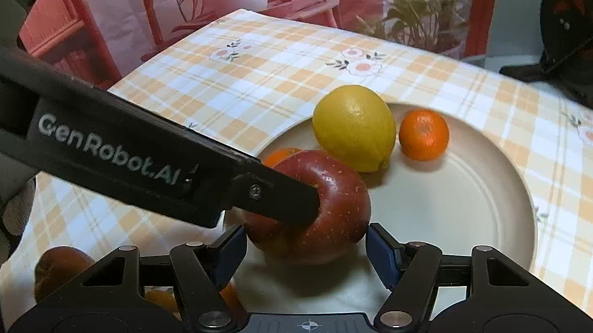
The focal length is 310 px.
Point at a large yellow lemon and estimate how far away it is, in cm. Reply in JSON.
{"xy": [353, 121], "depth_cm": 19.6}
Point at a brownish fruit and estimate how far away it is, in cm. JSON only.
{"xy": [344, 215], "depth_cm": 12.8}
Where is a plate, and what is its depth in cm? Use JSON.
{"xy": [465, 199], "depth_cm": 19.0}
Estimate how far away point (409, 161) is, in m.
0.223
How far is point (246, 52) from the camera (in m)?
0.412
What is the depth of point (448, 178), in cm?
20.5
